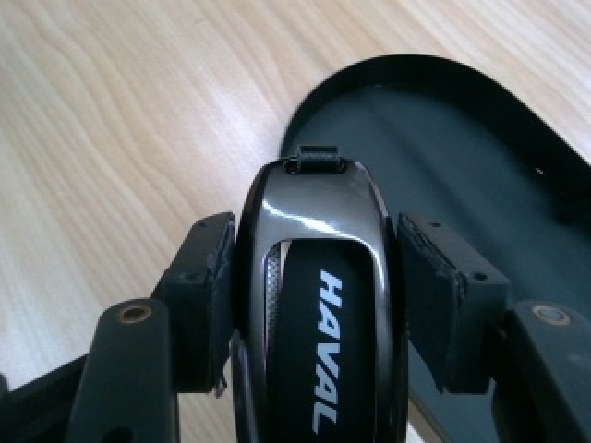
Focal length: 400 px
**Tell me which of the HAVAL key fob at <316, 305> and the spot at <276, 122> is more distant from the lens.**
The spot at <276, 122> is farther.

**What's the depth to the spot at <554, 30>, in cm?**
28.7 centimetres, roughly.

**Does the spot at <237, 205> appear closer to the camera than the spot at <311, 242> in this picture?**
no

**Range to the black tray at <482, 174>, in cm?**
Close to 25.5 centimetres.

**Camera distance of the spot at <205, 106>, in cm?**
Approximately 26.8 centimetres.

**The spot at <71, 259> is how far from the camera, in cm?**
I'd estimate 23.8 centimetres.

